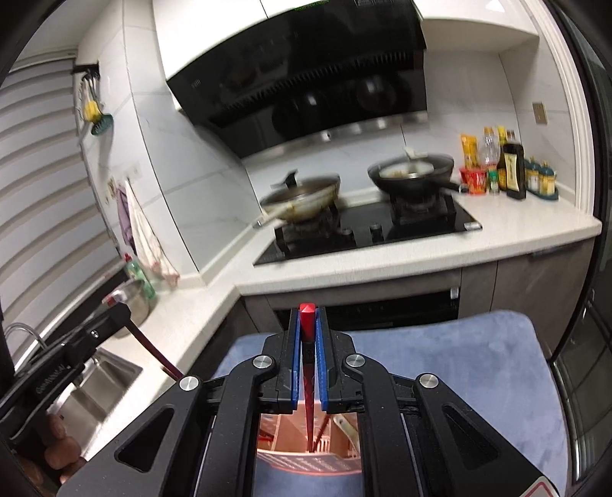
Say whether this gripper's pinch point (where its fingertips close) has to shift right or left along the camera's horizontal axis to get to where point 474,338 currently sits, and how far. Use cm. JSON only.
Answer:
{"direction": "right", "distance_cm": 31.8}

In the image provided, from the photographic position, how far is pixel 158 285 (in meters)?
0.878

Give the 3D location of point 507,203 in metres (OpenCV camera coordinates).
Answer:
(0.747, -0.199, 0.636)

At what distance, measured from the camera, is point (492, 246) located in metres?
0.480

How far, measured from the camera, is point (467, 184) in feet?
2.588

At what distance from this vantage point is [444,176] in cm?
62.6

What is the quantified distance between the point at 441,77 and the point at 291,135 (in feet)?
2.526

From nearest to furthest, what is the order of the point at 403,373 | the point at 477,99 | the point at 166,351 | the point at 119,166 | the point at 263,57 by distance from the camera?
the point at 403,373
the point at 166,351
the point at 263,57
the point at 119,166
the point at 477,99

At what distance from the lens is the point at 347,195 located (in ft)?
3.624

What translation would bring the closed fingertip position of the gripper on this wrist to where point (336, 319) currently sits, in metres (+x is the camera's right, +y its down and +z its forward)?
(0.090, 0.160, 0.603)

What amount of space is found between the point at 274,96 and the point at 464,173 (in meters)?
0.824

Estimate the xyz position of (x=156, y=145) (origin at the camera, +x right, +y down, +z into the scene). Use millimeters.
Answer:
(-514, -382, 621)

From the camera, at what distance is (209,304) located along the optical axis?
2.211ft

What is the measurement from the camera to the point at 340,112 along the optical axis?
2.723 ft

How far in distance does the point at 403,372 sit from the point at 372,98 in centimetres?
92.0

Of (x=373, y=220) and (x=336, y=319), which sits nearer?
(x=336, y=319)

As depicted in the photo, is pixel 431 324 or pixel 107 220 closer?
pixel 431 324

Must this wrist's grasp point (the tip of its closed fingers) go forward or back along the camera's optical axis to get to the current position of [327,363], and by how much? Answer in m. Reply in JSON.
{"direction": "back", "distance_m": 0.051}

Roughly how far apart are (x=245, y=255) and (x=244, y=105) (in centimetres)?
61.4

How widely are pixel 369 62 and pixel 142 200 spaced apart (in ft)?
3.052

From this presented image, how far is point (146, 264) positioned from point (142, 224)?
0.485 ft

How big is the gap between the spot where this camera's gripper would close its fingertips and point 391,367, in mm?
335

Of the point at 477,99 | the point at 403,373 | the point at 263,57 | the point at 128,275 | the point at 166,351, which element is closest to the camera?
the point at 403,373

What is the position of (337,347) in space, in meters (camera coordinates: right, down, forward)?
(0.012, 0.035, 0.088)

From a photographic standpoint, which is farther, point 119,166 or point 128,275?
point 128,275

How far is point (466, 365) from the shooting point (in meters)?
0.313

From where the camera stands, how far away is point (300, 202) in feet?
2.535
